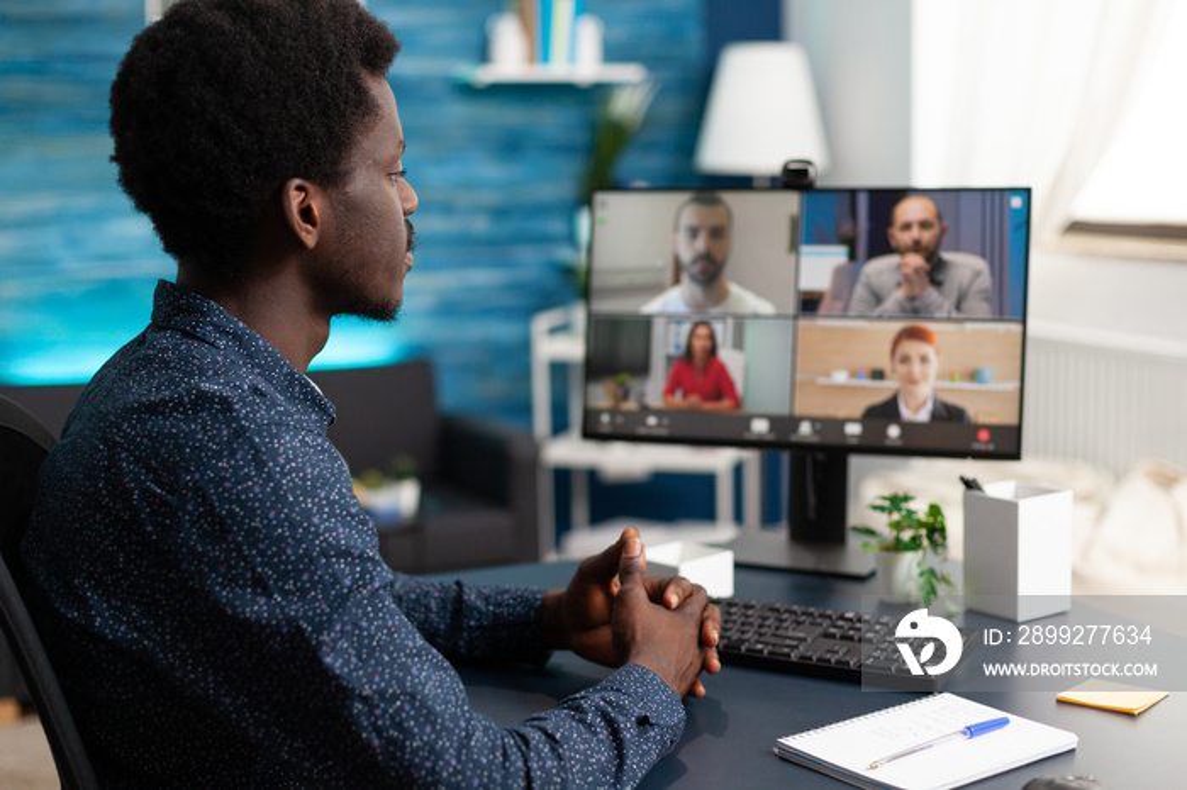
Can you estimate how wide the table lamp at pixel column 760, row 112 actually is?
0.29m
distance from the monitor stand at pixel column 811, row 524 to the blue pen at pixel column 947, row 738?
0.59m
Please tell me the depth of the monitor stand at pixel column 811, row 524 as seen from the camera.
2.21m
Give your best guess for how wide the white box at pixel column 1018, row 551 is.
0.10m
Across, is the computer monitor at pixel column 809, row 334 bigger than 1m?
no
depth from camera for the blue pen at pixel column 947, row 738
1.64m
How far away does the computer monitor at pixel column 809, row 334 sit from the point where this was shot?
2.17m
